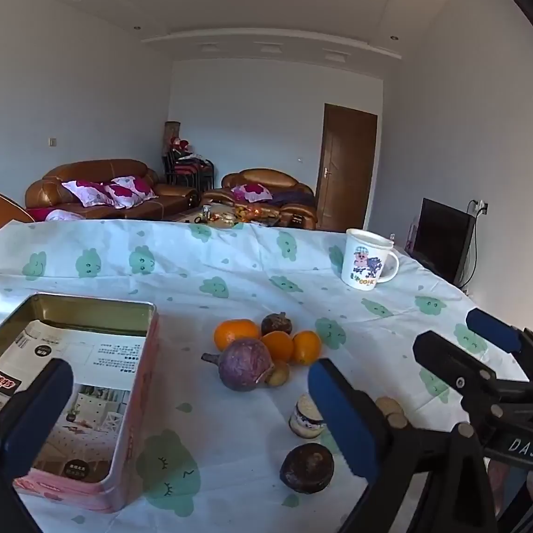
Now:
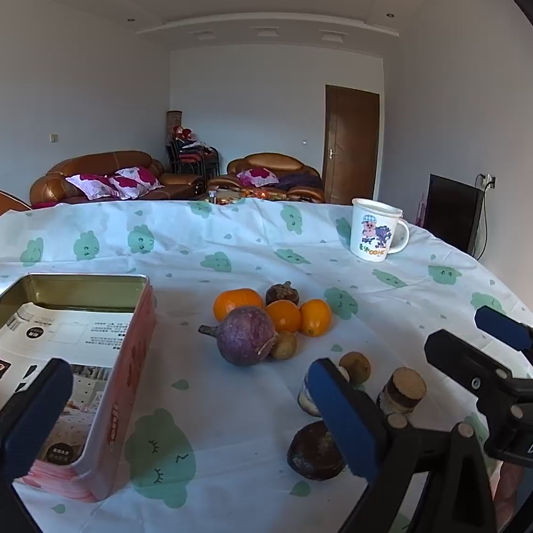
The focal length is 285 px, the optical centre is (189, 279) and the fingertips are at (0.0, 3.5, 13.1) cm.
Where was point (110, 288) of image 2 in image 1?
[116, 312]
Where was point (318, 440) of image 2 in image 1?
[306, 459]
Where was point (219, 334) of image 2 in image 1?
[220, 363]
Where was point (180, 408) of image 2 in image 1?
[185, 428]
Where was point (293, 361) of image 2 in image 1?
[285, 388]
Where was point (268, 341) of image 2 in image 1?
[265, 371]
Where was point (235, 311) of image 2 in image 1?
[236, 342]
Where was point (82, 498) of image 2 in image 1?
[101, 510]
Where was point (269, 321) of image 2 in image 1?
[267, 353]
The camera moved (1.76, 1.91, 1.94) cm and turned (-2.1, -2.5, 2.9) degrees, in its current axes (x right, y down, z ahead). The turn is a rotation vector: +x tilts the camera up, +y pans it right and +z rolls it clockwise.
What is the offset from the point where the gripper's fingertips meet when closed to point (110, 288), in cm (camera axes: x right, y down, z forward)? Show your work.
Same point in image 1: (116, 312)
Lens distortion: small
With the camera's turn undone = (116, 312) rotated by (2.1, 2.5, -2.9) degrees = (131, 304)
Disparity in x = 131 - 110 = 21 px
Pixels from centre = 131 - 189 = -58 px
Depth = (focal length * move right - pixels from centre * move ahead) / disparity = (285 * 1.76 - (-58) * 1.94) / 21 = (501.6 - (-112.52)) / 21 = 614.12 / 21 = 29.2 cm
Right of the camera ≈ -8.3 cm
Down from the camera ≈ 0.9 cm
From the fingertips = (right, down, depth) - fingertips = (-8.3, 0.9, 29.2) - (0.0, 3.5, 13.1) = (-8.3, -2.6, 16.1) cm
Would closing now pinch that exact spot? no
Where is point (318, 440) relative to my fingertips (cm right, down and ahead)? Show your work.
Same point in image 1: (306, 459)
Lens distortion: too large to triangulate
Estimated depth ≈ 13.0 cm
Right of the camera ≈ 7.3 cm
Down from the camera ≈ 9.0 cm
From the fingertips = (right, down, depth) - fingertips = (7.3, 9.0, 13.0) - (0.0, 3.5, 13.1) = (7.3, 5.5, -0.1) cm
Would closing now pinch that exact spot? no
